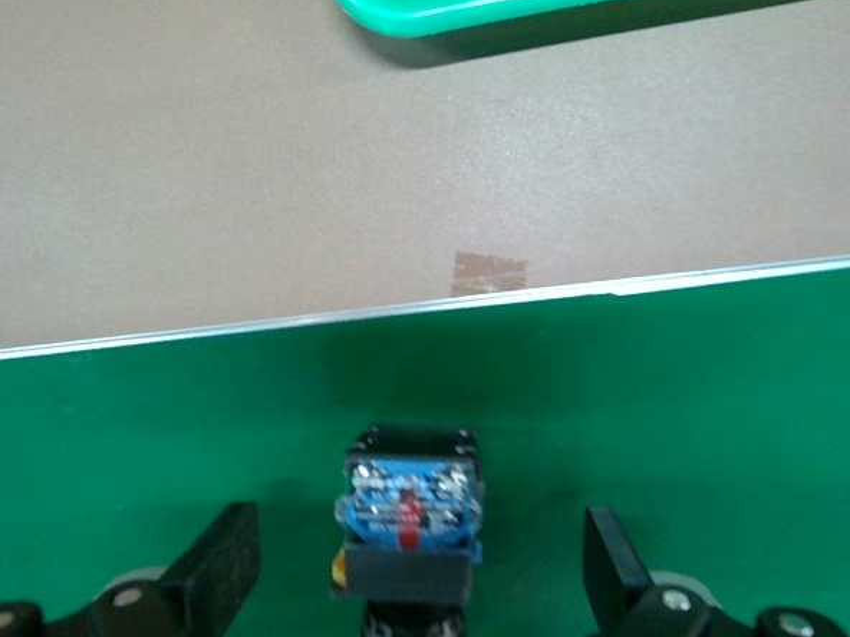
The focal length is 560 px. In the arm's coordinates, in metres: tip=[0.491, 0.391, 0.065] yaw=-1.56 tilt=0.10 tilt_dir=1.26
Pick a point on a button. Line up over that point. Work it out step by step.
Button: at (411, 508)
Where the gripper would land: (426, 520)
Error right in the image ≈ 0.000 m
Error up in the image ≈ 0.015 m
Image right, in the arm's axes = (cos(yaw), sin(yaw)) = (cos(-1.56), sin(-1.56)) = (0.011, -1.000)
Image up, in the arm's axes = (-sin(yaw), cos(yaw)) = (1.000, 0.011)
Move = error right × image right + error up × image up = 0.000 × (0.011, -1.000) + 0.015 × (1.000, 0.011) = (0.015, 0.000) m
Target = tip + move = (0.491, 0.391) + (0.015, 0.000) = (0.506, 0.391) m
Length of the move = √(0.015² + 0.000²) = 0.015 m
Lined up to begin with (within 0.02 m)? 0.015 < 0.02, so yes
